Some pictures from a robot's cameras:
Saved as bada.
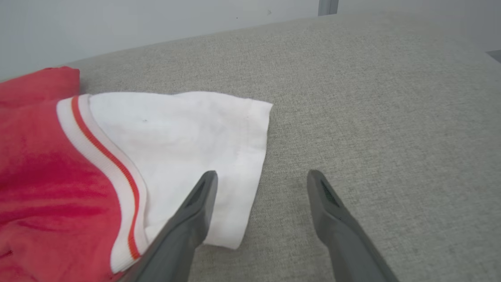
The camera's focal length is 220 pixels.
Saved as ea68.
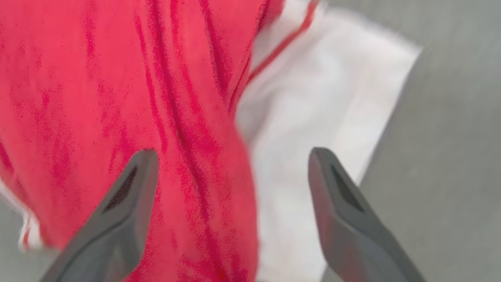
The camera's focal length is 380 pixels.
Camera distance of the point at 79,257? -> 7.1 centimeters.
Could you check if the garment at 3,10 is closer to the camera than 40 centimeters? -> Yes.
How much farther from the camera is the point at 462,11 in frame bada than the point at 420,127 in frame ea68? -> 34.6 centimeters.
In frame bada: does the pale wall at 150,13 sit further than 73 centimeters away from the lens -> No.
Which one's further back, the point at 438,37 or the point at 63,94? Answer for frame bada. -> The point at 438,37.
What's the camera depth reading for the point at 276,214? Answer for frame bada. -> 12.4 centimeters.
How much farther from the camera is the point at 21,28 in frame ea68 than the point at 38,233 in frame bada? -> 7.2 centimeters.
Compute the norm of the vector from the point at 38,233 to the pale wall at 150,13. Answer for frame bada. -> 38.6 centimeters.
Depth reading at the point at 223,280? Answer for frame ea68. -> 18.9 centimeters.
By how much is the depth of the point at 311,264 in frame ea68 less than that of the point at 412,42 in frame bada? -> 4.2 centimeters.
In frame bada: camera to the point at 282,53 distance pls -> 22.4 centimeters.
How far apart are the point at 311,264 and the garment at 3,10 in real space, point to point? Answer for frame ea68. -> 19.9 centimeters.
